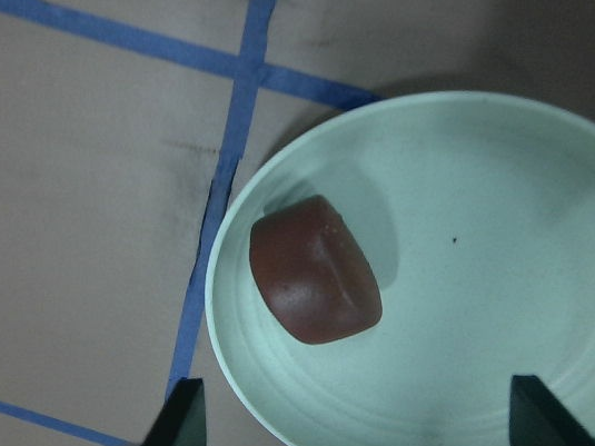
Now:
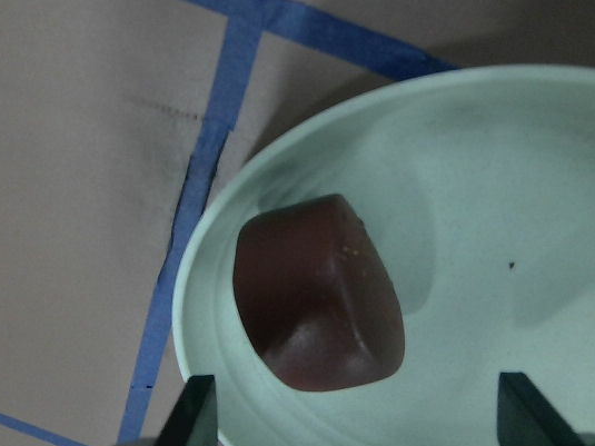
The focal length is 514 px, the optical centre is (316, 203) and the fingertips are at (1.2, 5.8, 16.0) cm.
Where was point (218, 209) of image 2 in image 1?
[236, 210]
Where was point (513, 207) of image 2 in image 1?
[448, 196]
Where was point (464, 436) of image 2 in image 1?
[441, 393]
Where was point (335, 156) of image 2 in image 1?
[316, 168]
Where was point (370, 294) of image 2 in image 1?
[349, 262]
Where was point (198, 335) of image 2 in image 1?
[224, 316]
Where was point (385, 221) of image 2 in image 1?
[357, 215]
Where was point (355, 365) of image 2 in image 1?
[344, 318]
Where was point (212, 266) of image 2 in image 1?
[233, 259]
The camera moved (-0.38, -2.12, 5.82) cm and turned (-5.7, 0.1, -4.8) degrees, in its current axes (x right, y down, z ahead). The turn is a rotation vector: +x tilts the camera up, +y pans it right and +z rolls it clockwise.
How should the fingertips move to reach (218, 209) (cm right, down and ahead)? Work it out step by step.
Same point in image 1: (236, 210)
Lens distortion: small
Corrected for the turn = (236, 210) rotated by (5.7, -0.1, 4.8) degrees = (237, 152)
Parallax in y = 152 − 209 = -57 px
Pixels from centre = 152 − 203 = -51 px
Depth = (focal length × move down − pixels from centre × move ahead) ÷ parallax = (514 × (-2.12) − (-51) × 5.82) ÷ (-57) = (-1089.68 − (-296.82)) ÷ (-57) = -792.86 ÷ (-57) = 13.9 cm
Right of the camera = (x − centre x) × depth ÷ focal length = (218 − 316) × 13.9 ÷ 514 = -2.7 cm
Down from the camera = (y − centre y) × depth ÷ focal length = (209 − 203) × 13.9 ÷ 514 = 0.2 cm
From the fingertips = (right, down, depth) − fingertips = (-2.7, 0.2, 13.9) − (1.2, 5.8, 16.0) = (-3.9, -5.6, -2.1) cm
Would closing now pinch that exact spot? no
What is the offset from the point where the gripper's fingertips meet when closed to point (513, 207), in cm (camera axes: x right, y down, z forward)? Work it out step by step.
Same point in image 1: (448, 196)
Lens distortion: small
Corrected for the turn = (448, 196) rotated by (5.7, -0.1, 4.8) degrees = (450, 156)
Parallax in x = 450 − 513 = -63 px
Pixels from centre = 450 − 316 = 134 px
Depth = (focal length × move right − pixels from centre × move ahead) ÷ parallax = (514 × (-0.38) − 134 × 5.82) ÷ (-63) = (-195.32 − 779.88) ÷ (-63) = -975.2 ÷ (-63) = 15.5 cm
Right of the camera = (x − centre x) × depth ÷ focal length = (513 − 316) × 15.5 ÷ 514 = 5.9 cm
Down from the camera = (y − centre y) × depth ÷ focal length = (207 − 203) × 15.5 ÷ 514 = 0.1 cm
From the fingertips = (right, down, depth) − fingertips = (5.9, 0.1, 15.5) − (1.2, 5.8, 16.0) = (4.7, -5.7, -0.5) cm
Would closing now pinch that exact spot? no
